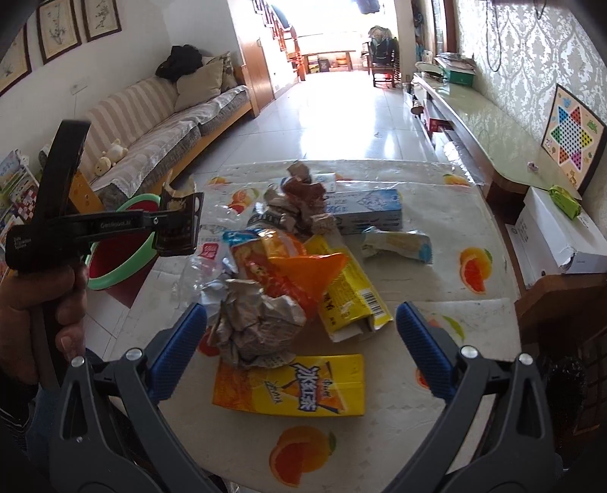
Of pixel (184,355) and pixel (160,258), the more distant from the viewpoint is pixel (160,258).
The depth of pixel (346,348) minus the depth of pixel (470,353) comes out to 0.151 metres.
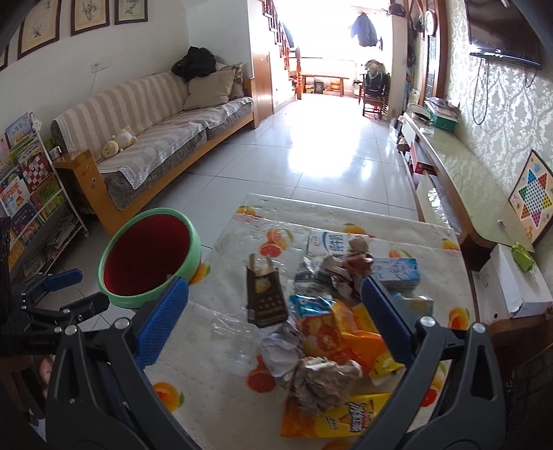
Of pixel (344,80) and pixel (260,396), the more distant from the viewpoint is pixel (344,80).
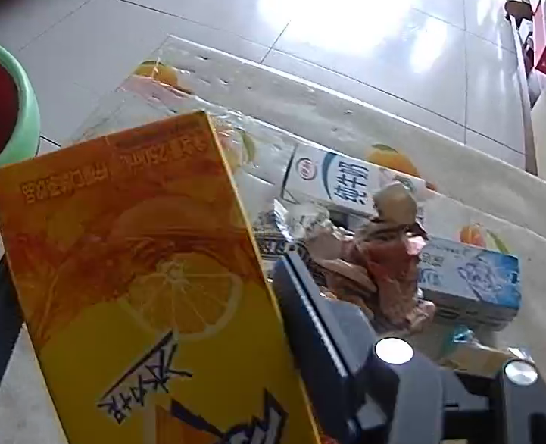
Of pixel (470,186) and pixel (288,304), the more distant from the viewpoint is pixel (470,186).
